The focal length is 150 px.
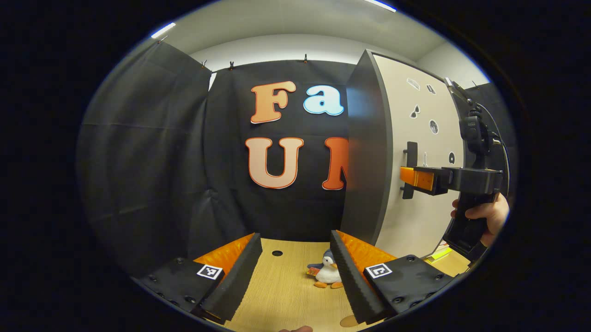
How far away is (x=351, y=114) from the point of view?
0.57m

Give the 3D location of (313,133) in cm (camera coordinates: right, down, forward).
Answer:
(10.4, -20.9, 77.5)

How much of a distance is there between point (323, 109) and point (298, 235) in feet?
2.82

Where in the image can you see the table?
(281,290)

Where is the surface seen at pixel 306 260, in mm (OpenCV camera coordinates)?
(61, 516, 593)

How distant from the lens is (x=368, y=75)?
32.9 cm

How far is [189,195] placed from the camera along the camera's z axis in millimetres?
627

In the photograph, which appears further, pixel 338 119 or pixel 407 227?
pixel 338 119

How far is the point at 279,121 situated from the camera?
2.568 ft

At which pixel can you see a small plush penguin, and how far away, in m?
(327, 272), 0.394 m

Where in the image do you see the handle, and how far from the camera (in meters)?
(413, 154), 0.252 meters

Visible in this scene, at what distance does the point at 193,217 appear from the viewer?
0.62 m

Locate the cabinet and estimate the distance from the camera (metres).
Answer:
(364, 152), 0.440 metres

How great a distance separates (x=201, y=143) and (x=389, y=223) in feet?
3.08

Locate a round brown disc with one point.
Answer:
(348, 320)

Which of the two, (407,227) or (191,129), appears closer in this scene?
(407,227)

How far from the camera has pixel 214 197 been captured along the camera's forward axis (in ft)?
2.51

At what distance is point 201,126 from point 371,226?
96.0 cm

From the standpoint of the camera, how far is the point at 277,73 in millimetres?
770

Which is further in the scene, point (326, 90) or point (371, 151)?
point (326, 90)

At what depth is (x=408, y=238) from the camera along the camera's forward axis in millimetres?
298

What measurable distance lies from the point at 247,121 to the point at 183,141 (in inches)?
15.29
